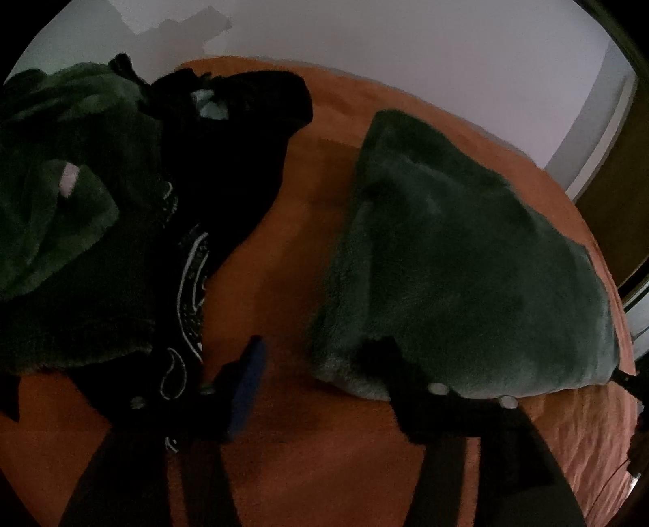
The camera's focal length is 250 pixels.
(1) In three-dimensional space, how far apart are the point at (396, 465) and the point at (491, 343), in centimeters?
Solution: 10.2 centimeters
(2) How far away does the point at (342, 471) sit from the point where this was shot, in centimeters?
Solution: 11.7 centimeters
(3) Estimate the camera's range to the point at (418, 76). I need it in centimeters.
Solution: 55.2 centimeters
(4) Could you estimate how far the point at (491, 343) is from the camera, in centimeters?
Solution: 13.5 centimeters
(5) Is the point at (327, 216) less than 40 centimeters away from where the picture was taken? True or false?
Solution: true
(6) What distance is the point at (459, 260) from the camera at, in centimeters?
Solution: 16.4 centimeters
